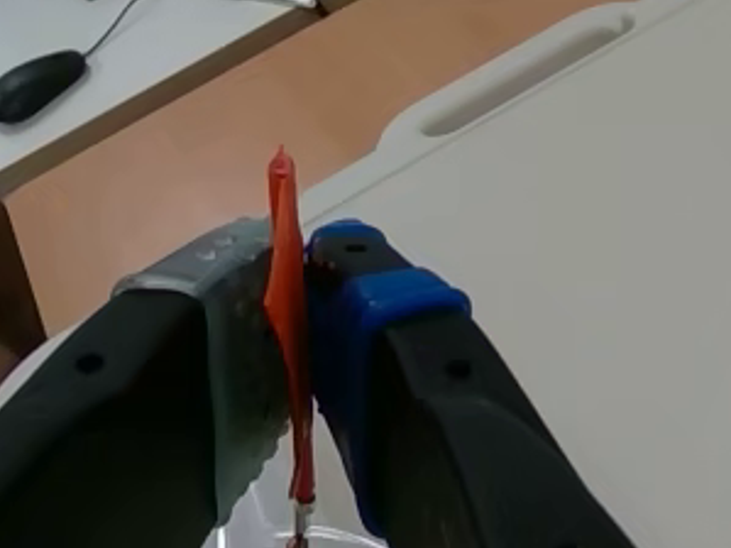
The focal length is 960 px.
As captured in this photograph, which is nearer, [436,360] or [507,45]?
[436,360]

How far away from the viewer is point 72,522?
80mm

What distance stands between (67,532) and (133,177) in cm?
74.8

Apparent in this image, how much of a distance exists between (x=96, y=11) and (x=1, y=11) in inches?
5.67

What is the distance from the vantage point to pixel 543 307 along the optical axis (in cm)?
32.1

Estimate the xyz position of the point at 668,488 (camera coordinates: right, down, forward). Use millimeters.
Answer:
(86, 60, 270)

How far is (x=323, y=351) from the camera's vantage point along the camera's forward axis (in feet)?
0.376

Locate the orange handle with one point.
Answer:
[277,204]

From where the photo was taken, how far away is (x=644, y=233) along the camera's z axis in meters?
0.327

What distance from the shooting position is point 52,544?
7.7cm

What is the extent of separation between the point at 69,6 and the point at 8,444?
102.1 centimetres

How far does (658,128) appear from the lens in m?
0.355

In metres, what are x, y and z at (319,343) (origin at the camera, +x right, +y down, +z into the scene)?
(-0.006, 0.008, 0.117)

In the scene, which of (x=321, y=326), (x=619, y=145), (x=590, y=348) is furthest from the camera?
(x=619, y=145)

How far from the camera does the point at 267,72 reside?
2.754ft

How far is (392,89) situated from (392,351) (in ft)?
2.269

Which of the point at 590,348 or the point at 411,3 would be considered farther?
the point at 411,3

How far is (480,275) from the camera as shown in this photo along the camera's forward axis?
1.105 feet
